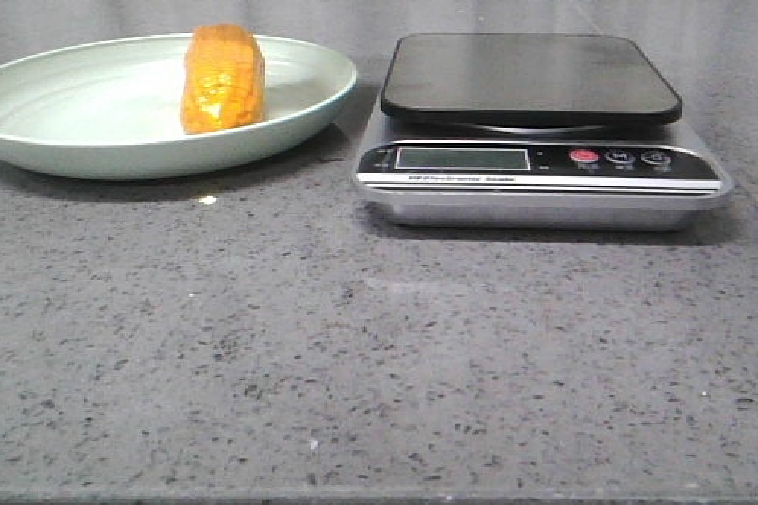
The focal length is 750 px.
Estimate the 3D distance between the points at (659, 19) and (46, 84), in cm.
62.9
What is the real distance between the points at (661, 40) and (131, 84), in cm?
58.7
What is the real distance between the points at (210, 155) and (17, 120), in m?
0.155
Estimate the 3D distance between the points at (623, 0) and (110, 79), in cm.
54.9
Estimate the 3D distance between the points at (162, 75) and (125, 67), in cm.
2.2
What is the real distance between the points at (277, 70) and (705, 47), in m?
0.495
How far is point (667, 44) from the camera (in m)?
0.834
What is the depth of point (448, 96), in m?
0.763
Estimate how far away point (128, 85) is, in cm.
46.3
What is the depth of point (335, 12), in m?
0.767
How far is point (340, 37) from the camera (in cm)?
77.9
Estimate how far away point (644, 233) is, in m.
0.287
